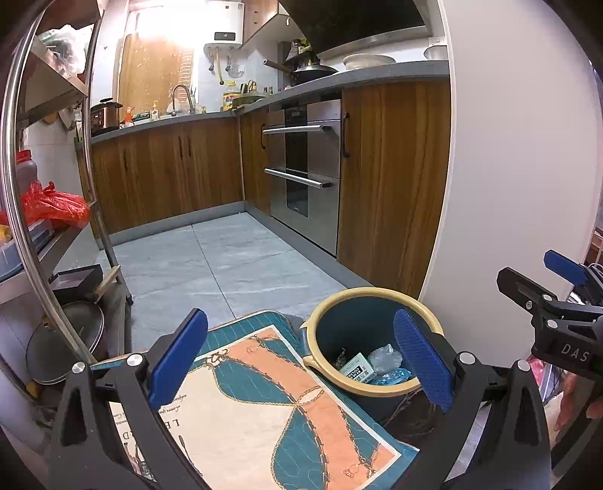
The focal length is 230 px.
> Tell me the distance between the camera and the spot at pixel <418, 299>. Answer in inches.
Approximately 18.9 inches.
> What depth would a depth sensor at the camera report for the spot at pixel <369, 265> in inches?
Approximately 30.0 inches.
> Compute the norm of the vector from the spot at pixel <415, 334> to the spot at pixel <369, 265>. Answer in inches.
Approximately 27.5 inches.
> Compute the depth of the spot at pixel <158, 82> in camera coordinates. Answer in inches.
Approximately 55.2 inches.
> please estimate depth for the spot at pixel <378, 319>
Answer in inches.
Approximately 19.2 inches.
